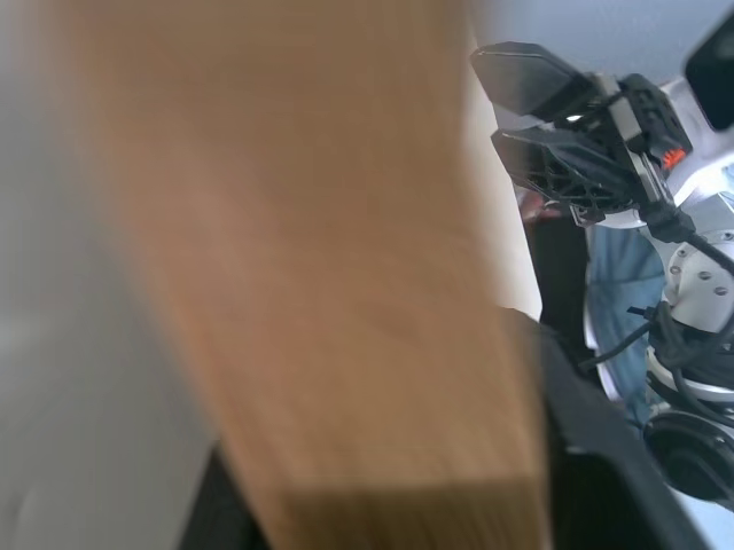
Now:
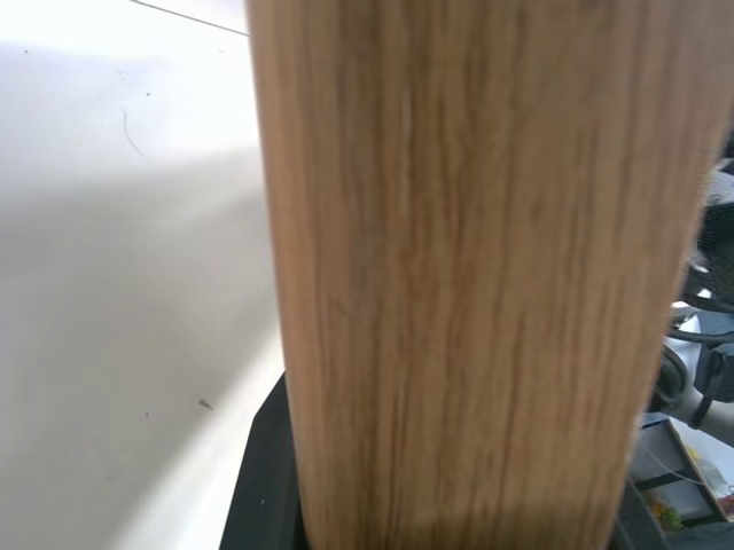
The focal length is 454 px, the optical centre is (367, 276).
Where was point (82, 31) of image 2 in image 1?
out of view
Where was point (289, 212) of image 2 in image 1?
moved
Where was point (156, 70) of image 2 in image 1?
out of view
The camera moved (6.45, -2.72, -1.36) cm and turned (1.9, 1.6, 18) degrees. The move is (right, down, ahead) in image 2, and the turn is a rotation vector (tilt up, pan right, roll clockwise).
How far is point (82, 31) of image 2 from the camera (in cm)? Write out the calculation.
Match in image 1: out of view, so can't triangulate
Depth by eye ~ 23.3 cm
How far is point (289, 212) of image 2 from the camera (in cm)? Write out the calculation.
Match in image 1: it moved, so can't triangulate
Depth by eye ~ 4.8 cm
